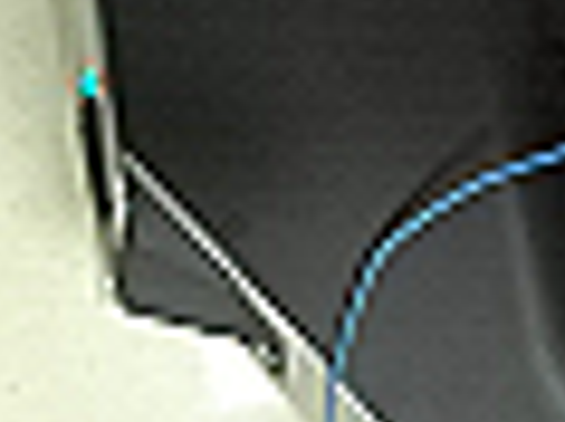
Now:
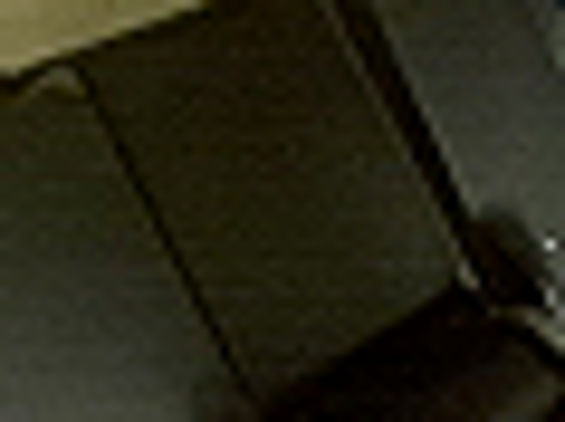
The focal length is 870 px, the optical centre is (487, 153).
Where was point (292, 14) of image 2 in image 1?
out of view
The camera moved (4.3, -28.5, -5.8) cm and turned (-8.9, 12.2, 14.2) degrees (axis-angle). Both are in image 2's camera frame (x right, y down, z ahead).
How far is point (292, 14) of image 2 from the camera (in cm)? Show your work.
Match in image 1: out of view, so can't triangulate
Depth by eye ≈ 60.5 cm
